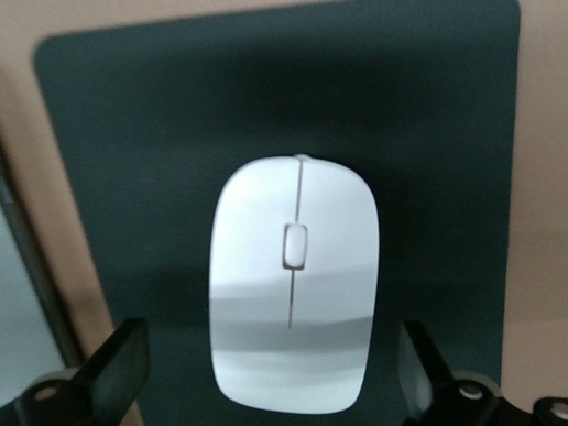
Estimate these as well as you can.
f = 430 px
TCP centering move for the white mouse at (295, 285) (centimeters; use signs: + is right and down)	(+1, -2)
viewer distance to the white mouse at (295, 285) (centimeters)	15
